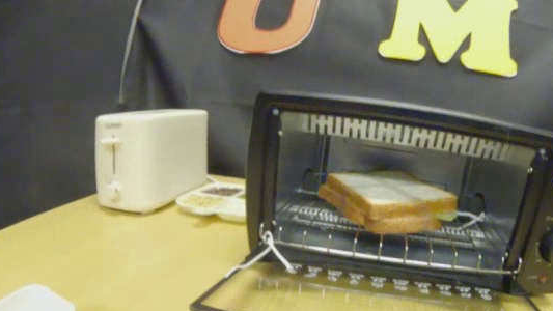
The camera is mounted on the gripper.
(1) How far from the camera would you say the worktop at column 141, row 270 is?
Solution: Approximately 33.3 centimeters.
(2) Could you estimate how far point column 180, row 261 is from the camera?
Solution: Approximately 35.9 centimeters.
(3) Depth to point column 237, row 157, please.
Solution: Approximately 86.6 centimeters.
(4) Which is nearer to the camera, would you say: point column 501, row 144 or point column 378, row 257?
Solution: Point column 501, row 144.
